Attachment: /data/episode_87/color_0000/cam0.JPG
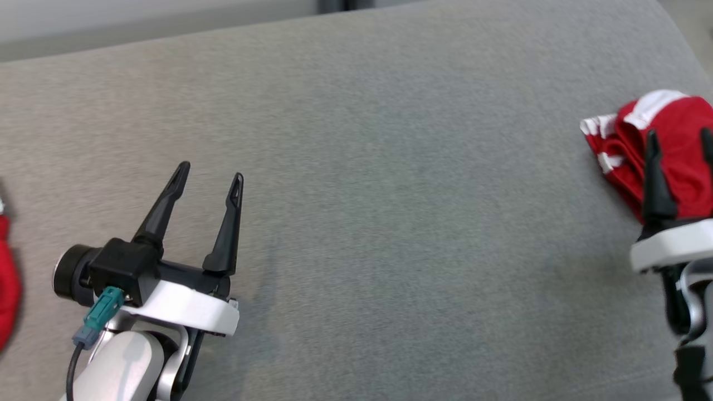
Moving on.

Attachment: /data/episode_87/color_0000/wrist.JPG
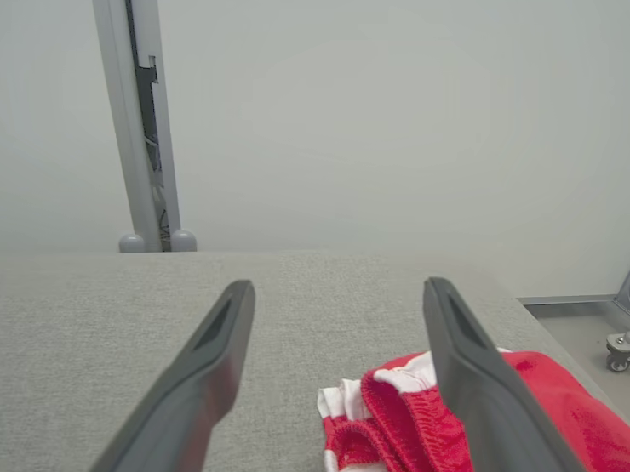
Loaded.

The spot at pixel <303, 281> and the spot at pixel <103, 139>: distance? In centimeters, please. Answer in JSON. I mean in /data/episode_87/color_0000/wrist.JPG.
{"answer_cm": 42.2}
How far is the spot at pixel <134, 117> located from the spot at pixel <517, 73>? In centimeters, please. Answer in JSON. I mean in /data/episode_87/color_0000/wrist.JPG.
{"answer_cm": 58.2}
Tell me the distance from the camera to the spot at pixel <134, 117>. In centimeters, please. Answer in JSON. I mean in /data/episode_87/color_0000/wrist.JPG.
{"answer_cm": 61.6}
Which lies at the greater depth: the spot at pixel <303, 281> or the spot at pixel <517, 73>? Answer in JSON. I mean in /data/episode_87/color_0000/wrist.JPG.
{"answer": "spot at pixel <517, 73>"}
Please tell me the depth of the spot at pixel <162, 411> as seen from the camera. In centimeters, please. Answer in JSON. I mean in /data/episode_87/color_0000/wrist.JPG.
{"answer_cm": 6.7}
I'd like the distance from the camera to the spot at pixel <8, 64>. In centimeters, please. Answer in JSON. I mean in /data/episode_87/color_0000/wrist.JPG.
{"answer_cm": 55.7}
